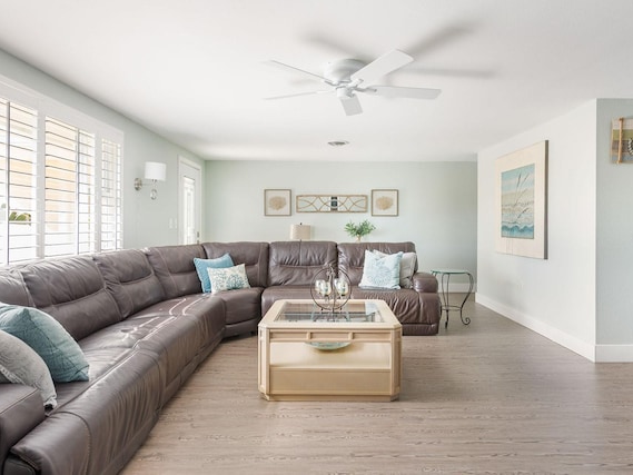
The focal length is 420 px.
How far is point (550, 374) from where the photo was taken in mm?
3279

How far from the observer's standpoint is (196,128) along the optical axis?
4979 millimetres

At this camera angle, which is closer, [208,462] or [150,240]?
[208,462]

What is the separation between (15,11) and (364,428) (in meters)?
3.00

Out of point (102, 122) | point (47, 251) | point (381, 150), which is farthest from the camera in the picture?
point (381, 150)

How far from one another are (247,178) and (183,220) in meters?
1.59

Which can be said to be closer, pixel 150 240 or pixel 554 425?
pixel 554 425

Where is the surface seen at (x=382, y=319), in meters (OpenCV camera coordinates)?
(0.47, 0.59, 2.97)

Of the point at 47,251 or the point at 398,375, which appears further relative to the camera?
the point at 47,251

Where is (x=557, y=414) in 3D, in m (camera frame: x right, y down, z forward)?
(1.49, 1.09, 2.56)

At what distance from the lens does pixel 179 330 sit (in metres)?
2.96

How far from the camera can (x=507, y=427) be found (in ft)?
7.83

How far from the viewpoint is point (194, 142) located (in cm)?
587

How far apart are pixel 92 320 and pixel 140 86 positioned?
1.93 metres

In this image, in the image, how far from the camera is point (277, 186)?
24.4 feet

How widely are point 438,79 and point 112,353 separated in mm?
2925

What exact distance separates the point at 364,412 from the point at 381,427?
0.73ft

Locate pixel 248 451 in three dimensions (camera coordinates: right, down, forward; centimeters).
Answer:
(-35, 110, 215)

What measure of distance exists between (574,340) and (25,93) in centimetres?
502

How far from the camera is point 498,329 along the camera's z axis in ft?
15.4

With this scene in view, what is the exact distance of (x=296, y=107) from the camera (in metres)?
4.00

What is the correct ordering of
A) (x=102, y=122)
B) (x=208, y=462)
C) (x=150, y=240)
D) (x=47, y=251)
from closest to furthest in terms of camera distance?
(x=208, y=462)
(x=47, y=251)
(x=102, y=122)
(x=150, y=240)

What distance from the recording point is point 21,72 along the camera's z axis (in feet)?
9.73
